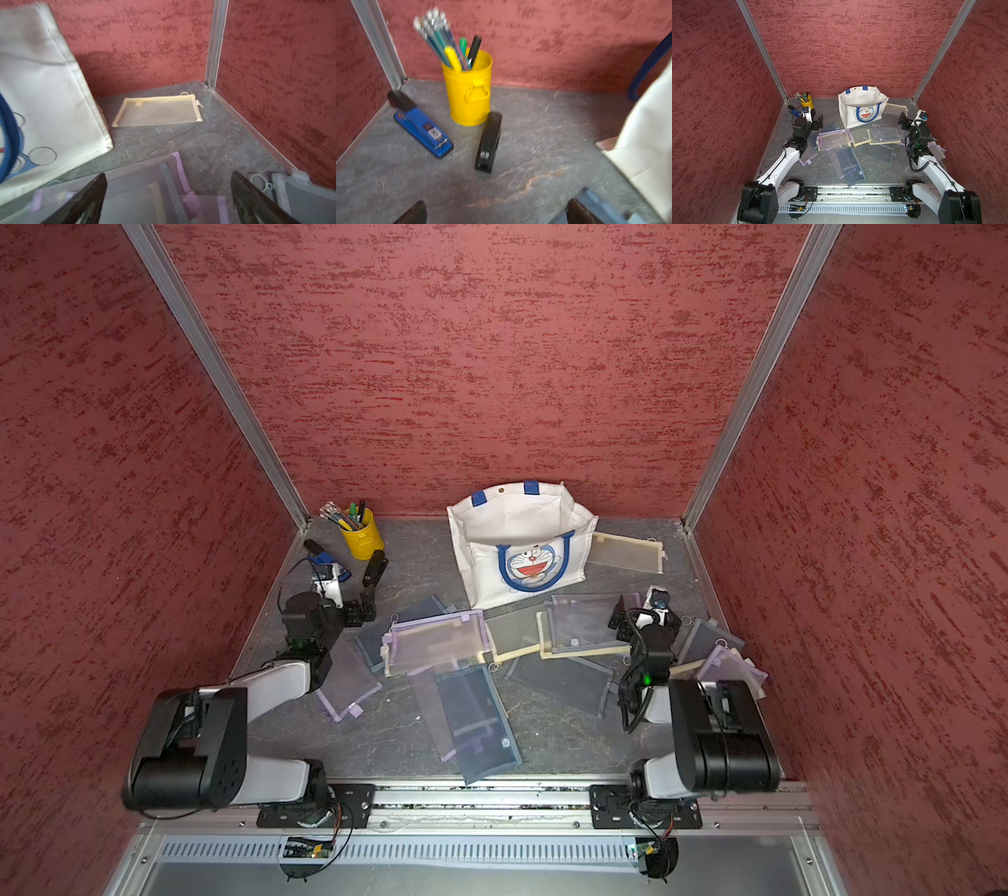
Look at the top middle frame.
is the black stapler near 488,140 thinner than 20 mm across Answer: nope
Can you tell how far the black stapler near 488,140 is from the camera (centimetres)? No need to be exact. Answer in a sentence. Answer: From the lens, the black stapler near 488,140 is about 24 cm away.
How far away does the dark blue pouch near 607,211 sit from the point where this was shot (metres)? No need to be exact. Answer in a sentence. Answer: The camera sees the dark blue pouch near 607,211 at a depth of 0.21 m.
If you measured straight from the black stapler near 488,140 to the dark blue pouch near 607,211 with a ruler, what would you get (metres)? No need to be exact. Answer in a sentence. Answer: The distance from the black stapler near 488,140 to the dark blue pouch near 607,211 is 0.21 m.
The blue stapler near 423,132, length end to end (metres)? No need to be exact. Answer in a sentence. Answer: The maximum extent of the blue stapler near 423,132 is roughly 0.15 m.
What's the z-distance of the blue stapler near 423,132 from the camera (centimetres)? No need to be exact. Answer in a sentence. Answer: The blue stapler near 423,132 has a depth from the camera of 24 cm.
